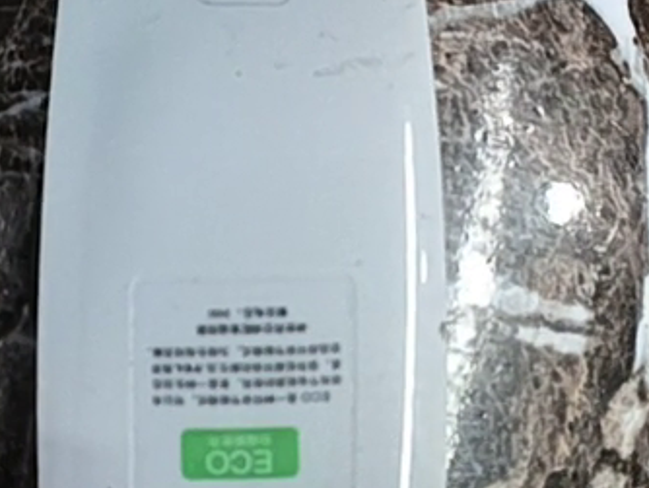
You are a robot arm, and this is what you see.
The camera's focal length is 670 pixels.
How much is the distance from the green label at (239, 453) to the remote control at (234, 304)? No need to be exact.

Straight line: 2 centimeters.

